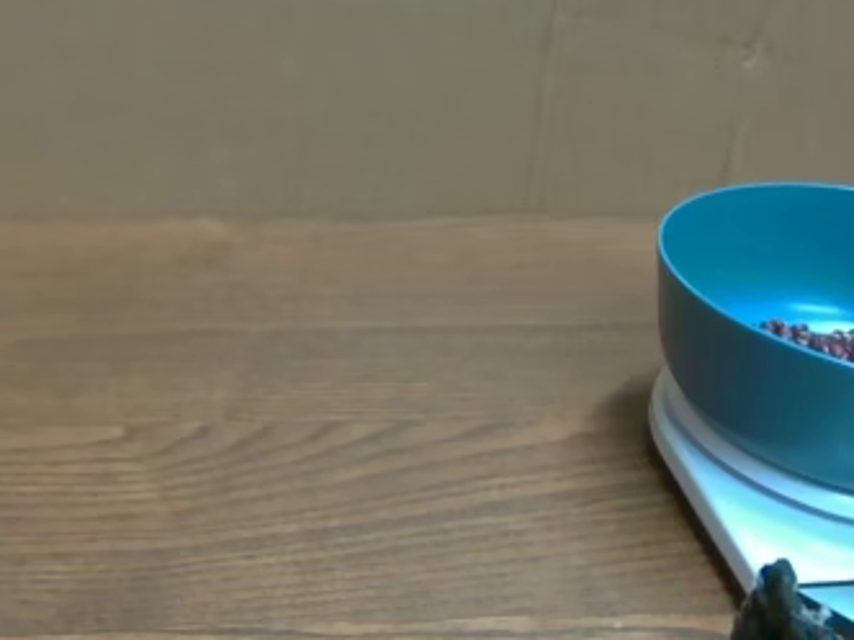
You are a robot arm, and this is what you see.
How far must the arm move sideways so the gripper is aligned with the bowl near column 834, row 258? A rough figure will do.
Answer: Around 23 cm right.
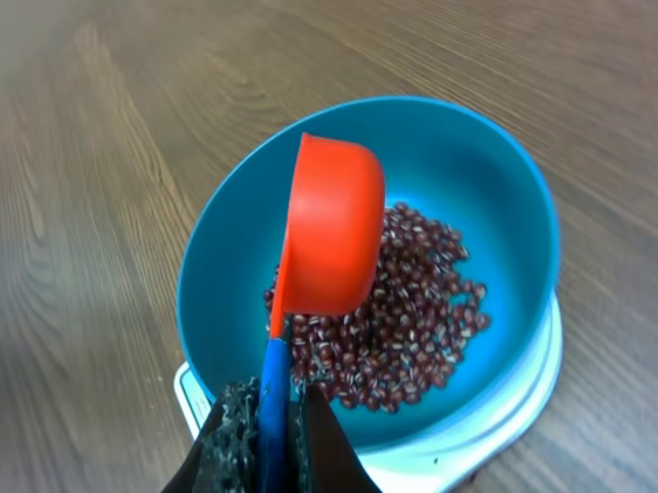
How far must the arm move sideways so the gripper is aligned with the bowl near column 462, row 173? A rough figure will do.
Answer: Around 9 cm right.
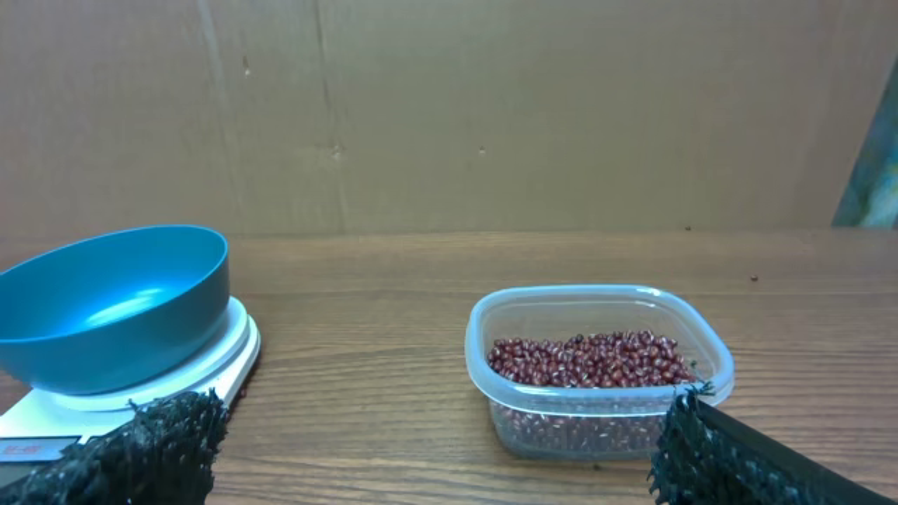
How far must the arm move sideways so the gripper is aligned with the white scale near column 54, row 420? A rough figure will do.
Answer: Around 27 cm left.
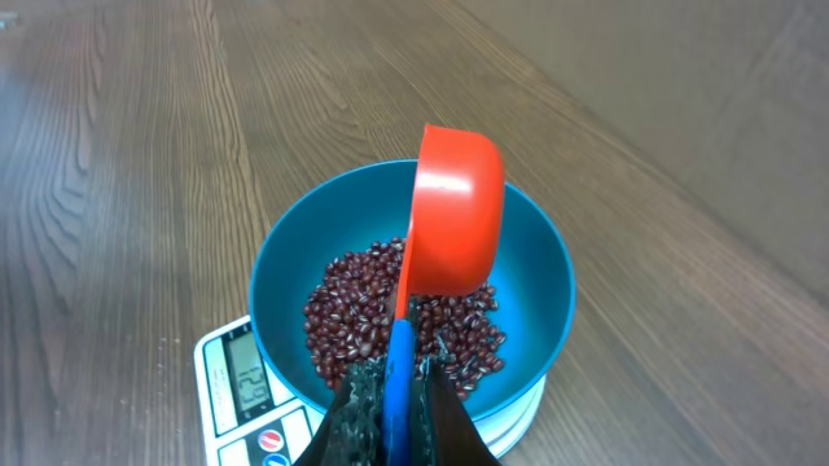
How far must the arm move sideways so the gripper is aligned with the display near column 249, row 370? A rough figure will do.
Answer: Around 11 cm left.
